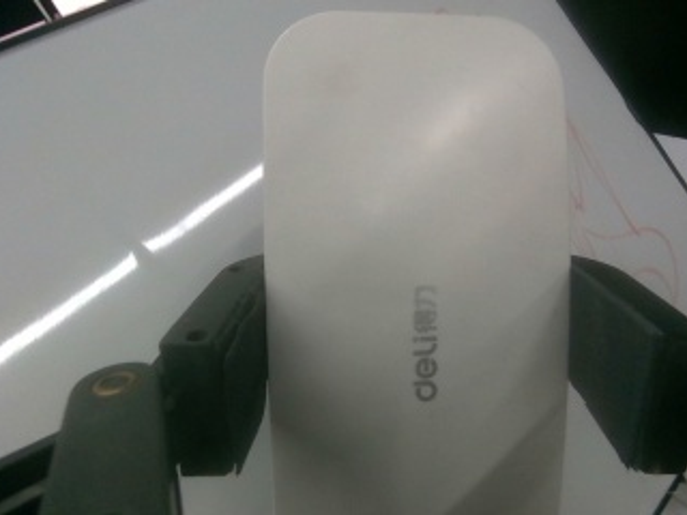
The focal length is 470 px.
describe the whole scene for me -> A dark gripper has a white rounded block with grey lettering between its two fingers. Behind it is a glossy pale board with a bright streak of reflected light on the left and thin red pen lines on the right. Dark shapes show at the upper corners.
what depth is the surface at (673, 245) at
Use mm. Number only. -> 228
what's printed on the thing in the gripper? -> It has "deli" printed in grey, followed by Chinese characters, running sideways along it.
Straight-line distance, the scribbles at (612, 215) to the eraser at (415, 267) in mm? Number only. -> 179
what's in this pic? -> Two dark gripper fingers are holding a white, rounded rectangular deli-branded object in front of a whiteboard-like surface with some red scribbles.
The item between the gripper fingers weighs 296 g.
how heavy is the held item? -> The held item weighs 296 g.
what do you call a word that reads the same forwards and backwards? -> It's called a palindrome.
